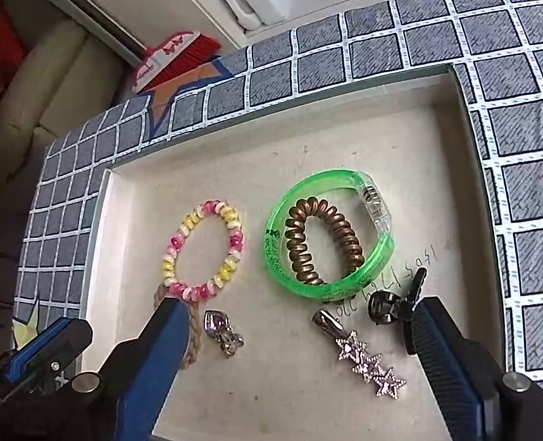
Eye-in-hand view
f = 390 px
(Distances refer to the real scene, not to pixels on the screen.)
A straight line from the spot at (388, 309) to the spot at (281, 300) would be 72 millimetres long.
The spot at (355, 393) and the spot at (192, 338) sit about 115 millimetres from each other.
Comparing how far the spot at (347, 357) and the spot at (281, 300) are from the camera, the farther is the spot at (281, 300).
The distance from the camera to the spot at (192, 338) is 250 millimetres.
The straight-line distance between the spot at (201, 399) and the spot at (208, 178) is 163 millimetres.
